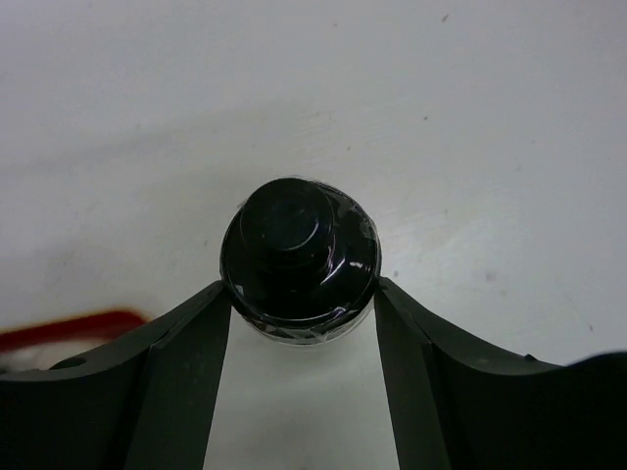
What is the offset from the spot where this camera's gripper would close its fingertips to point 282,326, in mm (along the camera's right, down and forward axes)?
(-6, 10, -23)

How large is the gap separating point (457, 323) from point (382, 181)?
0.351 ft

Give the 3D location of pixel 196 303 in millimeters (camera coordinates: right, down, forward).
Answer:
(-36, 19, 116)

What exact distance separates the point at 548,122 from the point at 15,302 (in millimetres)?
399

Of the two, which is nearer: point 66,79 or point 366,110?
point 366,110

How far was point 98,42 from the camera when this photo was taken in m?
0.315

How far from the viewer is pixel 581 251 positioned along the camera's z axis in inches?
9.93

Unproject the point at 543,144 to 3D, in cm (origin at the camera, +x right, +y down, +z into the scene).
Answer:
(16.2, -6.7, 27.2)

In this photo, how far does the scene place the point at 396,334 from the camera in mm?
106

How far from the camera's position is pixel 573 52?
0.288m

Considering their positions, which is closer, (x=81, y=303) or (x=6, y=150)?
(x=81, y=303)

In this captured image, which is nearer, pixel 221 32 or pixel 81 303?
pixel 81 303

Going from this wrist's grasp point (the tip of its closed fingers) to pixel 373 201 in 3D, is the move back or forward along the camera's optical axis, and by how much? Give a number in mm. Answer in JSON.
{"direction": "forward", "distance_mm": 119}

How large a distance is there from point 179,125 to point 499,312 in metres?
0.262

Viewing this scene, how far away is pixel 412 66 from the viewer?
0.293m

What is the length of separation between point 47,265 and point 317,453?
225 millimetres

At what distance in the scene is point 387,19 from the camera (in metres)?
0.305

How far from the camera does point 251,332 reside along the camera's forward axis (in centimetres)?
25.2

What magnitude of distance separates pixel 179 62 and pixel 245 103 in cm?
6.8

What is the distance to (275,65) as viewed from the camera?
0.983 feet

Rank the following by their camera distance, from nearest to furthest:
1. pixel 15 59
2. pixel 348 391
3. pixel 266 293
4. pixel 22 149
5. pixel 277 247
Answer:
pixel 277 247
pixel 266 293
pixel 348 391
pixel 22 149
pixel 15 59

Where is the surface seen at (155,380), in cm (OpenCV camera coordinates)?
(-3.2, 2.8, 7.6)

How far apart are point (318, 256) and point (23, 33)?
1.210 ft

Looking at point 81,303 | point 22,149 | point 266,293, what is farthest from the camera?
point 22,149

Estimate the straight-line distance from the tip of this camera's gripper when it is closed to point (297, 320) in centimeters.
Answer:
2.5

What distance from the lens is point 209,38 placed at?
1.014ft

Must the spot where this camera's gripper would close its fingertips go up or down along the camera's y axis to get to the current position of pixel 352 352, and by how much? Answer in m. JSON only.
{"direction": "down", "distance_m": 0.054}
